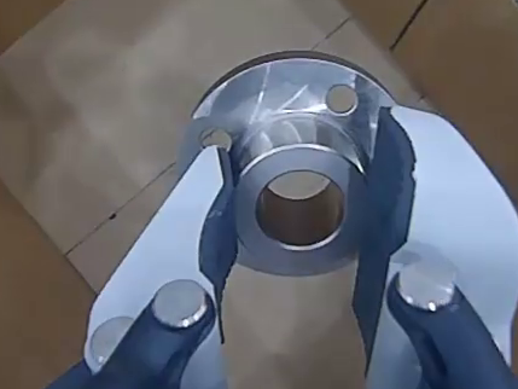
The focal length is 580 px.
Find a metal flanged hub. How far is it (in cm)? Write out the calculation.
Pixel: (296, 122)
Opposite edges: (252, 267), (306, 52)
Apparent size = √((306 − 252)² + (267 − 52)²) = 222 px
Physical size ≈ 5.3 cm
Distance = focal length × physical size / apparent size = 580 × 5.3 / 222 = 13.8 cm
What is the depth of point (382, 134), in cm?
12.2
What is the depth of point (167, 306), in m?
0.086
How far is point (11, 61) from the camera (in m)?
0.336
